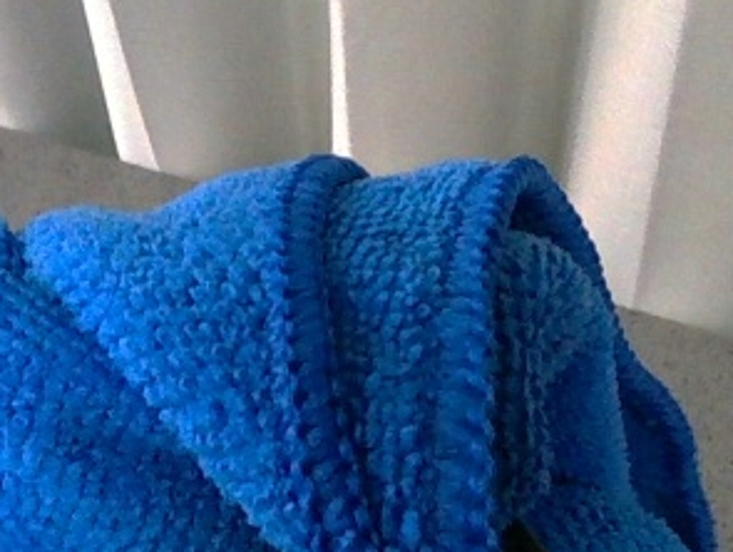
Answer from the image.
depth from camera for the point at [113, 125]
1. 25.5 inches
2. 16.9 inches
1
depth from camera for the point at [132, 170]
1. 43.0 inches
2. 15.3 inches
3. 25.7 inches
3
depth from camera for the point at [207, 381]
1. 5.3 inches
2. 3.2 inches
2
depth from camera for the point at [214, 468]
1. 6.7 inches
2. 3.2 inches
2
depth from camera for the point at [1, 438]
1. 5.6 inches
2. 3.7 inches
2
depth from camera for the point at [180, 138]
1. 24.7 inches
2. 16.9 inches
1
